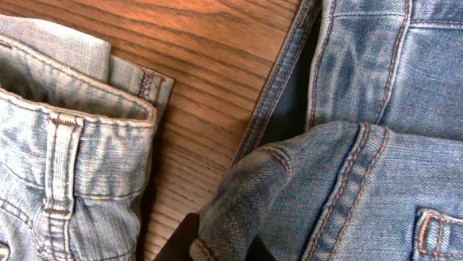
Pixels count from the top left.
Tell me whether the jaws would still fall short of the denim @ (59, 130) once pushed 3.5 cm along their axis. Nope.
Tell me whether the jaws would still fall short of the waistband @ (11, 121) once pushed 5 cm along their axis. Nope.
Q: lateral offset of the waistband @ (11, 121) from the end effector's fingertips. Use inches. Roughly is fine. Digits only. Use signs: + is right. -3
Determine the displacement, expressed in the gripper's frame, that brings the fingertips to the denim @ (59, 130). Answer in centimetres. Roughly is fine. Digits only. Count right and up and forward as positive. -6, 3, 2
